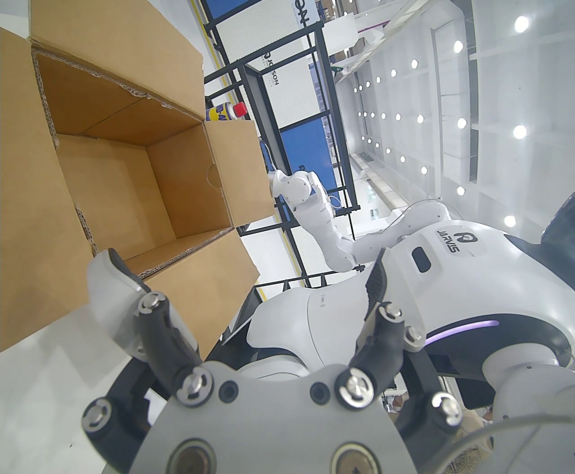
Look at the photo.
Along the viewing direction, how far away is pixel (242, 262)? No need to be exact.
Its depth is about 44 cm.
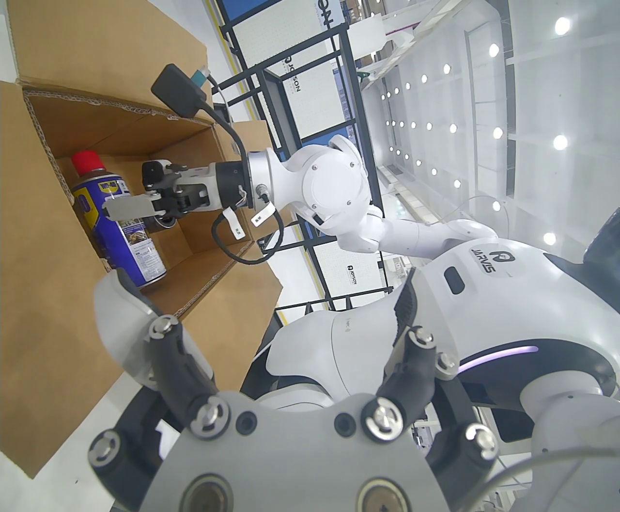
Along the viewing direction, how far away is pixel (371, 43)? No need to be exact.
Its depth is about 369 cm.
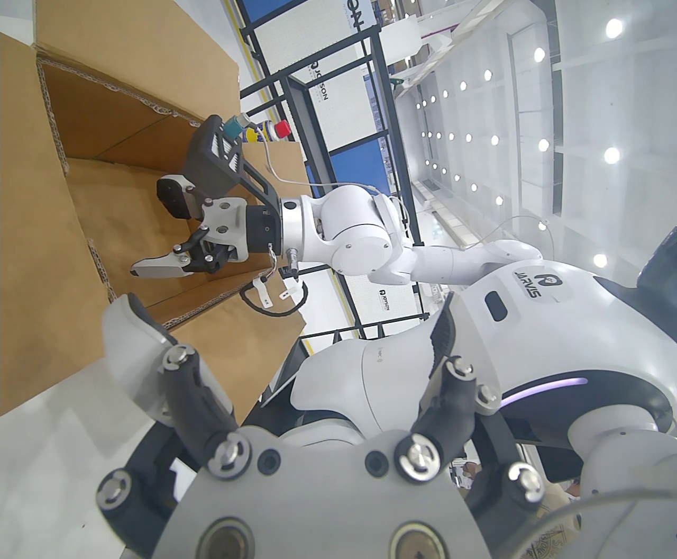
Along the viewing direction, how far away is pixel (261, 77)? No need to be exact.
Its depth is about 253 cm.
